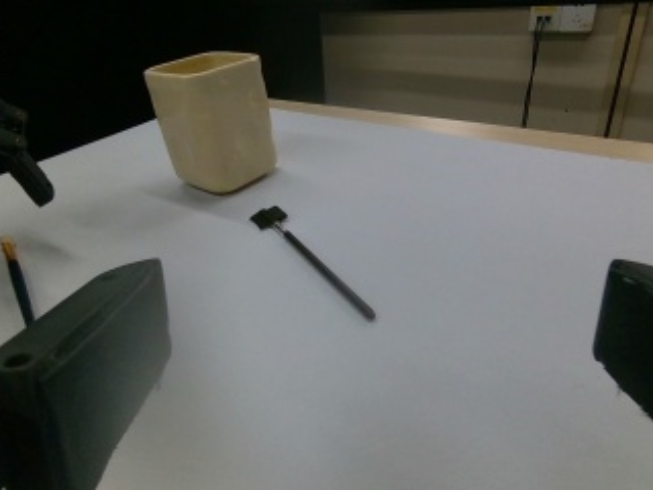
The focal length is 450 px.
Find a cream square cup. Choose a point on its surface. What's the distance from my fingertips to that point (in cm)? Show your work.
Where the fingertips would meet: at (375, 269), depth ≈ 11.2 cm
Cream square cup: at (207, 86), depth ≈ 35.7 cm
Ahead = object depth - fingertip depth = 35.7 - 11.2 = 24.5 cm
Right of the fingertips ≈ -11.6 cm
Down from the fingertips ≈ -13.3 cm
Straight-line distance = sqrt(ahead^2 + right^2 + down^2) = sqrt(24.5^2 + (-11.6)^2 + (-13.3)^2) = 30.2 cm
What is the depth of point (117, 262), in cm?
33.4
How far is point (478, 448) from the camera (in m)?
0.18
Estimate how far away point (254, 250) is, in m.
0.33
